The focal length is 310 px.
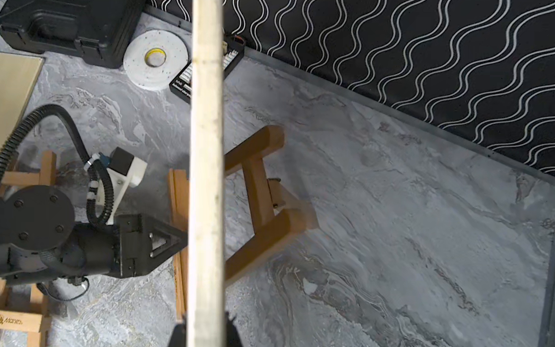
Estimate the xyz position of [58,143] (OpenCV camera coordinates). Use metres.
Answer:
(-0.374, -0.049, 0.463)

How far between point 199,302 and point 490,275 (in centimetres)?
57.2

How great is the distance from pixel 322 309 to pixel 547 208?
1.293 ft

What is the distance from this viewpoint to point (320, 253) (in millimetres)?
491

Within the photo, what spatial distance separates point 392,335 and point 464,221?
20.7cm

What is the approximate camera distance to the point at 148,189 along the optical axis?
0.469m

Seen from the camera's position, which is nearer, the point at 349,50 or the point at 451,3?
the point at 451,3

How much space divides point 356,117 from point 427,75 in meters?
0.115

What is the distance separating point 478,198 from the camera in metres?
0.570

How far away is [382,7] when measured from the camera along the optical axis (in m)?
0.477

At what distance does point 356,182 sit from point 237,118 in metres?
0.222

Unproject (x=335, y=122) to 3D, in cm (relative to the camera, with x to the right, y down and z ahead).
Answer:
(9.4, -8.5, 57.3)

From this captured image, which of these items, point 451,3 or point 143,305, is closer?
point 143,305

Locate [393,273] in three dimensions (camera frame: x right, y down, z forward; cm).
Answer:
(16.2, 13.6, 50.4)

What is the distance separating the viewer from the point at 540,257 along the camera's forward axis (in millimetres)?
557

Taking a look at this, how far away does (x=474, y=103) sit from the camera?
1.833 ft

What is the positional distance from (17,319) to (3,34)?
1.489 ft

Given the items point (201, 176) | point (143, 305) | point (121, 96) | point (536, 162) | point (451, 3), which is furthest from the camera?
point (536, 162)

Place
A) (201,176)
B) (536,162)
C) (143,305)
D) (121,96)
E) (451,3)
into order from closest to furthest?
(201,176) → (143,305) → (451,3) → (121,96) → (536,162)

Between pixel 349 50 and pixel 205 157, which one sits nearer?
pixel 205 157

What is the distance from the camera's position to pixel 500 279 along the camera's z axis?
532mm

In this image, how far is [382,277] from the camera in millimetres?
498

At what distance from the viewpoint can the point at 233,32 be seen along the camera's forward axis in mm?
594
